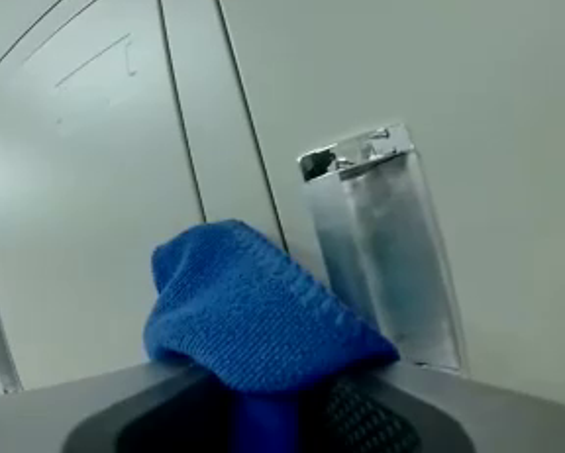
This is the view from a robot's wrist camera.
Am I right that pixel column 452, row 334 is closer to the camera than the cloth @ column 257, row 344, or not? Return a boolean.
False

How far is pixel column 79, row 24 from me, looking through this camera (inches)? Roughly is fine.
Around 6 in.

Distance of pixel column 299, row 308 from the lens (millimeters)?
Around 85 mm.

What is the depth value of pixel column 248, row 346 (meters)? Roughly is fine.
Around 0.08 m.

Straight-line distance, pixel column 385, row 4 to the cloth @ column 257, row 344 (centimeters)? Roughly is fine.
Around 14 cm.

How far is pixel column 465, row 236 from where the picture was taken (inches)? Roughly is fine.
Around 4 in.

